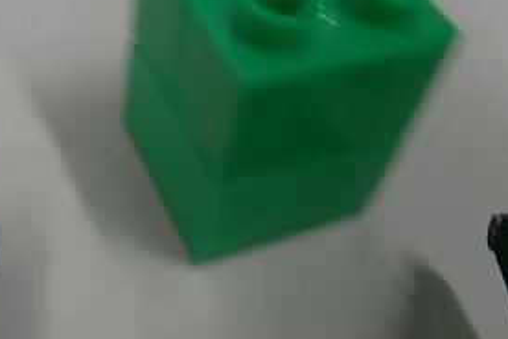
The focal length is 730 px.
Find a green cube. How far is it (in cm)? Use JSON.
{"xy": [291, 45], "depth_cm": 8.4}
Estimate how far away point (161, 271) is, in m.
0.107
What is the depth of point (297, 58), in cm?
8.3
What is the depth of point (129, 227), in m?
0.111
